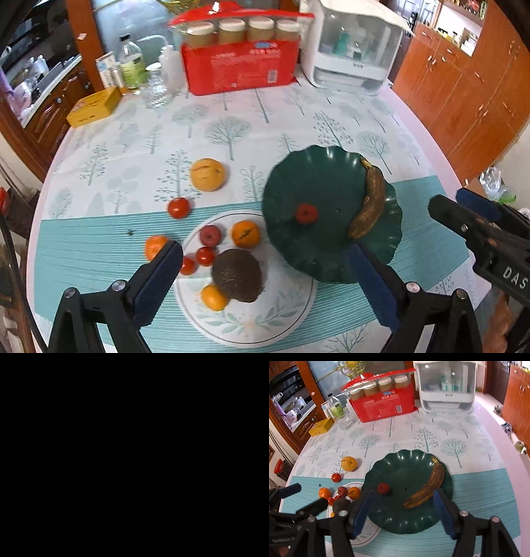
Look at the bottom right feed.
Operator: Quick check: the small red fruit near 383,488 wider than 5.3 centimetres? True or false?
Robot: False.
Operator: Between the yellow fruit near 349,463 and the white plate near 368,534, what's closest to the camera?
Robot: The white plate.
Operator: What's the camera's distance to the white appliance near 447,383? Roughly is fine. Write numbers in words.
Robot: Thirty-nine centimetres.
